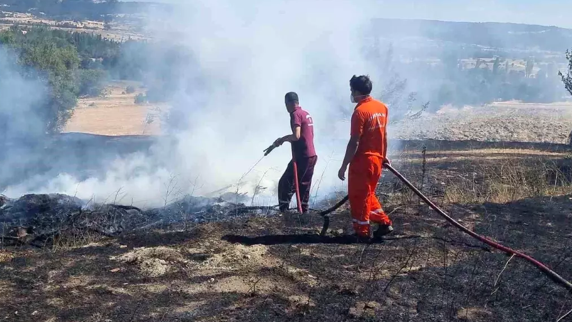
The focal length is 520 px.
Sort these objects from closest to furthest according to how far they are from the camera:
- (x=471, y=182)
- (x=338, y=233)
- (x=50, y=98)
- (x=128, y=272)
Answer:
(x=128, y=272) < (x=338, y=233) < (x=471, y=182) < (x=50, y=98)

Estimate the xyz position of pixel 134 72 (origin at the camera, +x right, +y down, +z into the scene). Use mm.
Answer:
(-9593, -5565, 32635)

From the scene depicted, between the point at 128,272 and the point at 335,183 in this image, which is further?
the point at 335,183

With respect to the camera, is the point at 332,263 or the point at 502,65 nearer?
the point at 332,263

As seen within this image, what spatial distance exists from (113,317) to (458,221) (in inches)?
158

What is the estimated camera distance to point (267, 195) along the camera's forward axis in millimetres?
10107

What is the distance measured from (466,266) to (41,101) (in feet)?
51.0

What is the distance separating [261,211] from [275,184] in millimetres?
3049

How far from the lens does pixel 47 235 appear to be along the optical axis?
223 inches

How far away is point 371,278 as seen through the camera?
413cm

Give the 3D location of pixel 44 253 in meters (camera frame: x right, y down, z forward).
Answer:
(-2.18, 0.83, 4.68)

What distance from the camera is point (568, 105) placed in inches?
1482

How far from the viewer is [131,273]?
4185 mm

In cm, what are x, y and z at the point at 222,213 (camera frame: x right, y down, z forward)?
(-91, 75, 751)

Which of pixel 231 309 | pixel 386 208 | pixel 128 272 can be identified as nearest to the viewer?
pixel 231 309

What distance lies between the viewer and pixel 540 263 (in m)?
4.29

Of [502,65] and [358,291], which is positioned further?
[502,65]

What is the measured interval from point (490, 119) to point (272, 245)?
24687 millimetres

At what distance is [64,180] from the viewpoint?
11146 mm

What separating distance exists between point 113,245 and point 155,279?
1.07 meters

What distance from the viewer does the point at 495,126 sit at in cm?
2432

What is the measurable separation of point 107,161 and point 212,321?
10259 mm

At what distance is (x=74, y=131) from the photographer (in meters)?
21.6
